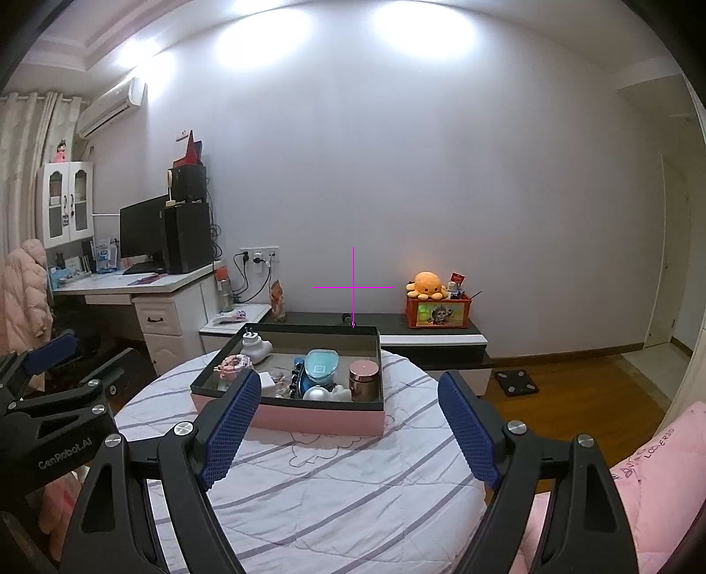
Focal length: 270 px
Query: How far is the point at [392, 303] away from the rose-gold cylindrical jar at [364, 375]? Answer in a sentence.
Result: Going straight from the point at [392, 303] to the rose-gold cylindrical jar at [364, 375] covers 1.21 metres.
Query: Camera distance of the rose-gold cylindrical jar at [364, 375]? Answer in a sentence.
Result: Measured from the camera, the rose-gold cylindrical jar at [364, 375] is 0.38 metres away.
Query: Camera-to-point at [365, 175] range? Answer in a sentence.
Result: The z-distance from the camera to the point at [365, 175] is 1.34 metres.
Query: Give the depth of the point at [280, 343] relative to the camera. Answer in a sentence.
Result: The point at [280, 343] lies at roughly 0.55 metres from the camera.
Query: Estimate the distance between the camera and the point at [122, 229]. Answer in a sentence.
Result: From the viewpoint of this photo, the point at [122, 229] is 1.34 metres away.
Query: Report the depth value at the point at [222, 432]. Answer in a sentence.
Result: The distance between the camera and the point at [222, 432] comes out to 0.07 metres.
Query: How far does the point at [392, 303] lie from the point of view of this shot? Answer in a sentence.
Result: Along the camera's viewing axis, the point at [392, 303] is 1.56 metres out.
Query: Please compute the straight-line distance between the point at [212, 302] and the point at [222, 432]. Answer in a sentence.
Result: As the crow flies, the point at [212, 302] to the point at [222, 432] is 1.53 metres.
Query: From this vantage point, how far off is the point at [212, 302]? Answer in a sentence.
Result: Seen from the camera, the point at [212, 302] lies at a depth of 1.42 metres.
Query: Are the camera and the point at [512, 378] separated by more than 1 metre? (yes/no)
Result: Yes
